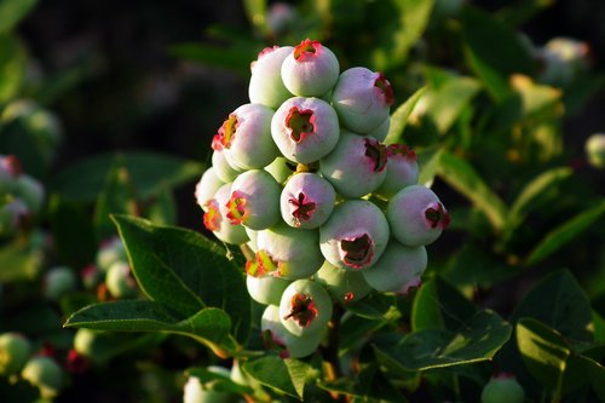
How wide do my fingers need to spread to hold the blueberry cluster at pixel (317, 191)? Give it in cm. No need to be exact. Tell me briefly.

roughly 4 cm

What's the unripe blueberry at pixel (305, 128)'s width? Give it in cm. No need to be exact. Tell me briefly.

Approximately 1 cm.

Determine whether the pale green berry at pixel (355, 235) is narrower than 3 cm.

yes

